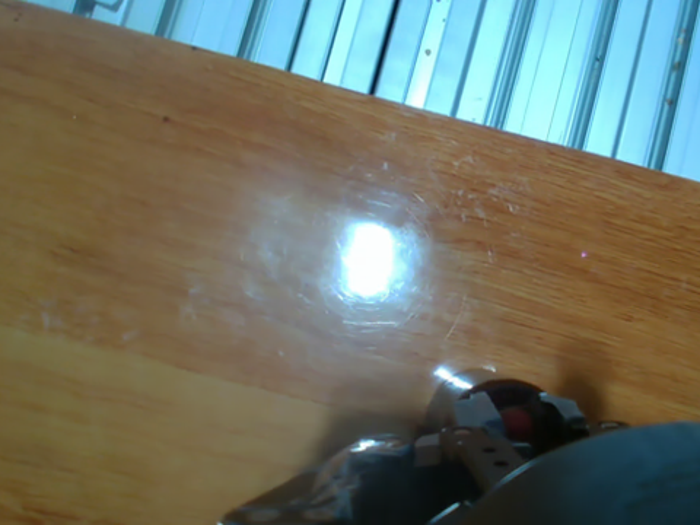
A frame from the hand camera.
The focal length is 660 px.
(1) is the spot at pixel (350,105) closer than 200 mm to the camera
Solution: no
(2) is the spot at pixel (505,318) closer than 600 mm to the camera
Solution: yes
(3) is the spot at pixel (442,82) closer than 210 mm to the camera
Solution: no
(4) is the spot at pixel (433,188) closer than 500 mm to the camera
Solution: yes
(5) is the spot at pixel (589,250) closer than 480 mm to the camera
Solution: yes
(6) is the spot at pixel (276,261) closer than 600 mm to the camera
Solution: yes
